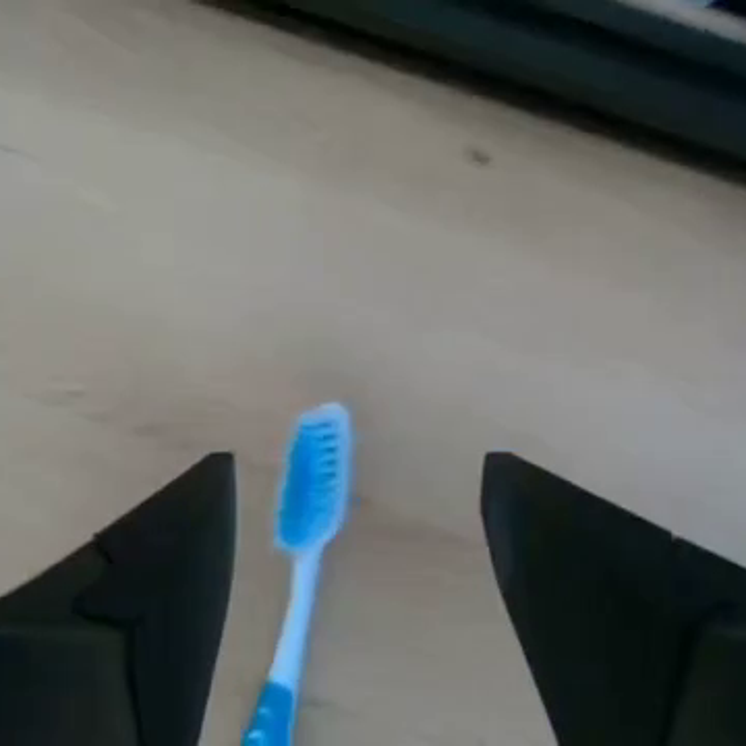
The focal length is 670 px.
(1) am I lined up on the white-and-blue toothbrush to within 0.9 centimeters
Solution: Nope.
(2) Along the line the hand is pointing, how far ahead of the fingertips does the white-and-blue toothbrush lie? I need it in centimeters.
Solution: About 4.0 centimeters along the axis.
